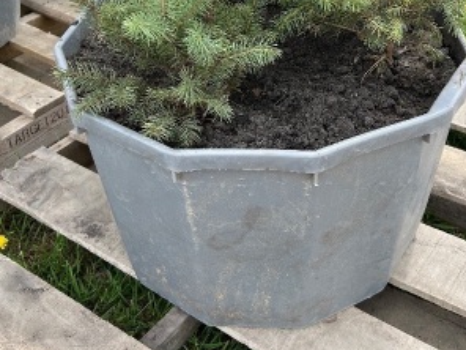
Is the gray plastic tub at (271, 212) more than 0.6 meters from where the picture was taken? Answer yes or no.
yes

Say how far the spot at (249, 178) is from the gray plastic tub at (271, 212). Use a full sentence.
Measured in 3D, the distance from the spot at (249, 178) to the gray plastic tub at (271, 212) is 0.06 meters.

closest to cam between the spot at (369, 223) and the spot at (451, 158)? Use a full sentence.
Measured from the camera, the closer of the spot at (369, 223) and the spot at (451, 158) is the spot at (369, 223).

Tell me how far it is between the spot at (451, 158) and the spot at (92, 286). Use a full sentence.
A straight line from the spot at (451, 158) to the spot at (92, 286) would be 0.60 meters long.

Relative to the camera, is the spot at (249, 178) nearer than the spot at (92, 286)? Answer yes or no.
yes

